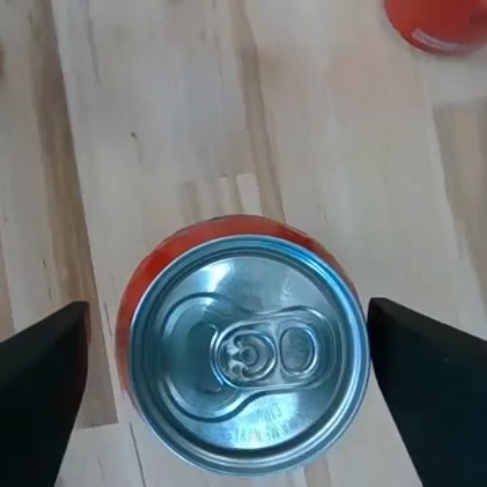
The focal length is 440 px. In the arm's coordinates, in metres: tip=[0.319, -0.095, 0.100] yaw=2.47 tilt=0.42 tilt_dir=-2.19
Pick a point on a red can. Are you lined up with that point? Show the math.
Red can: at (245, 353)
Spot straight below the gripper: (227, 323)
Gap right in the picture: about 0.004 m
Gap up in the picture: about -0.005 m
Picture right, in the arm's axes = (cos(yaw), sin(yaw)) = (cos(2.47), sin(2.47)) = (-0.783, 0.622)
Picture up, in the arm's axes = (-sin(yaw), cos(yaw)) = (-0.622, -0.783)
Move = gap right * picture right + gap up * picture up = 0.004 * (-0.783, 0.622) + (-0.005) * (-0.622, -0.783) = (0.000, 0.006) m
New position = tip + move = (0.319, -0.095) + (0.000, 0.006) = (0.319, -0.089) m
Distance to move = sqrt(0.000^2 + 0.006^2) = 0.006 m
Lined up (within 0.02 m)? 0.006 < 0.02, so yes
